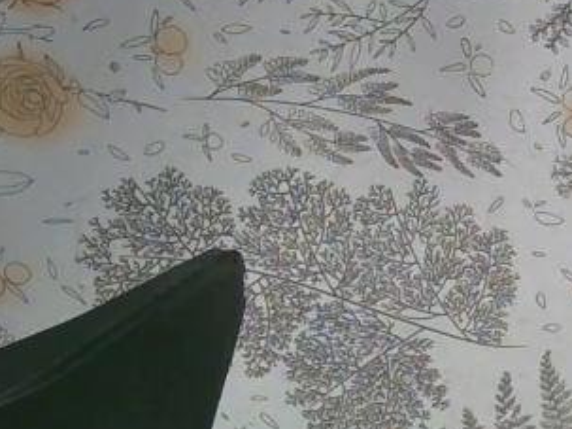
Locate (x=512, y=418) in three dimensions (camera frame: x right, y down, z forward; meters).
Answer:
(0.088, 0.080, 0.311)

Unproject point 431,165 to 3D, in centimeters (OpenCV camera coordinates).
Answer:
(5.2, -1.8, 29.1)

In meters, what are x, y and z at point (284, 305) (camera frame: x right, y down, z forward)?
(0.001, 0.033, 0.308)

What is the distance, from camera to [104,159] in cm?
30.1

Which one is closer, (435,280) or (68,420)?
(68,420)

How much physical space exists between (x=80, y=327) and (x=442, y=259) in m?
0.201

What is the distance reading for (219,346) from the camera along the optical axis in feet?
0.489

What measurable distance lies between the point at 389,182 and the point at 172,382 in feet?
0.583

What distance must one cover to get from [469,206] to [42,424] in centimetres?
21.9

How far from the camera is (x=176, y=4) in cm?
28.6

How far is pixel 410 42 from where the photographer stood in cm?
28.1

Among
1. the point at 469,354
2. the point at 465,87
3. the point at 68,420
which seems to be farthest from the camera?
the point at 469,354

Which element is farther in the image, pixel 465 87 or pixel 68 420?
pixel 465 87

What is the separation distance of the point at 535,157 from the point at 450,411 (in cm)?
10.3

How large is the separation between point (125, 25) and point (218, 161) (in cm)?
5.4

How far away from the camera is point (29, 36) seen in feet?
0.962

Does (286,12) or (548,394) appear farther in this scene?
(548,394)

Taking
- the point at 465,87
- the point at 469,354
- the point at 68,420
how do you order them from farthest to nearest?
the point at 469,354 > the point at 465,87 > the point at 68,420

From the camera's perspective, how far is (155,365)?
0.121 metres

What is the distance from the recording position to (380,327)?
30.7 cm

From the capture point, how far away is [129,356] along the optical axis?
4.48 inches

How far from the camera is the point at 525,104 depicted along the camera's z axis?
28.2 centimetres

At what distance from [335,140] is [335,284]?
0.174ft
